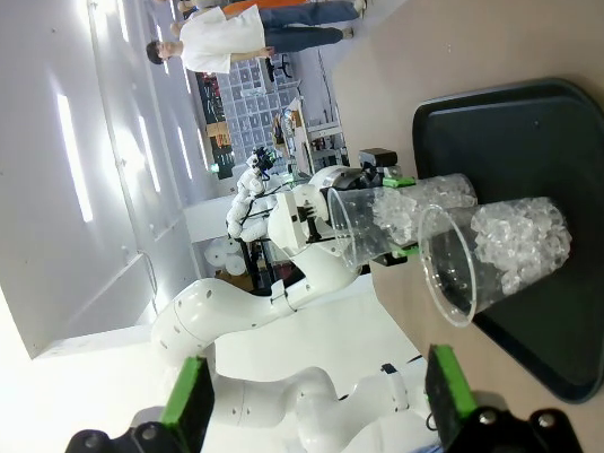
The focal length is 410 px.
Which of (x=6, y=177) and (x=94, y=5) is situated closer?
(x=6, y=177)

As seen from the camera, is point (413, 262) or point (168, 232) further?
point (168, 232)

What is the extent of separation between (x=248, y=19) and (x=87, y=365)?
2488mm

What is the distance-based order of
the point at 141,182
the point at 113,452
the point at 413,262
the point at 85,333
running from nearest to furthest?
1. the point at 113,452
2. the point at 413,262
3. the point at 85,333
4. the point at 141,182

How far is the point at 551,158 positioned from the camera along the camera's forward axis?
10.74 inches

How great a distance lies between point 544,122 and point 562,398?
232mm

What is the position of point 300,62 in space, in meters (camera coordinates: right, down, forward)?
(-0.004, -2.338, 5.451)

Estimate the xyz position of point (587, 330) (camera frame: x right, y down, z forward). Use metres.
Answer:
(0.229, 0.081, 0.259)

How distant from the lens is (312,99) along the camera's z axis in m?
5.359

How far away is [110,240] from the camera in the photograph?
3.394 meters

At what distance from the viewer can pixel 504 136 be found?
0.332 meters

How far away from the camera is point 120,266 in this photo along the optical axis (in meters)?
3.504

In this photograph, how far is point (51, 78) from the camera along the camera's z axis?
8.728 feet

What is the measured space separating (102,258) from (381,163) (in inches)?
129.59

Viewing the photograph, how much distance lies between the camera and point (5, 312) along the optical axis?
68.58 inches

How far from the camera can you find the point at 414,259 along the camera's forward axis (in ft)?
2.195

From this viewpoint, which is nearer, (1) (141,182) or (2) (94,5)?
(2) (94,5)

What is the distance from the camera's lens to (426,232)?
31.4 centimetres

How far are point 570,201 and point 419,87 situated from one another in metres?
0.281

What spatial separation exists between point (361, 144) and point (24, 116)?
258.2 centimetres

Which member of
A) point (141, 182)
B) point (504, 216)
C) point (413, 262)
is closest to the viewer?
point (504, 216)

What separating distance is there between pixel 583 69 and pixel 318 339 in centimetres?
181.4

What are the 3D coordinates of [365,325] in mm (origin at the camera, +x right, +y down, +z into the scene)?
(311, 484, 1916)
